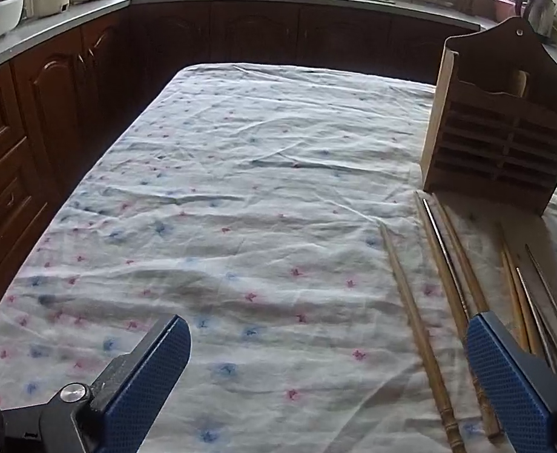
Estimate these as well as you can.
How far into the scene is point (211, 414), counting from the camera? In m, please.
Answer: 0.183 m or so.
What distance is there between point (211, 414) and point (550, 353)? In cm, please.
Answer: About 22.7 cm.
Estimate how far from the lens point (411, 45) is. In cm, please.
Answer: The camera is 125.4 cm from point (411, 45).
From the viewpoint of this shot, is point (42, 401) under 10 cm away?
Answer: No
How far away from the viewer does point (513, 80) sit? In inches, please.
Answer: 11.1 in or so.
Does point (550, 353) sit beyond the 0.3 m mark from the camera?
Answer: No
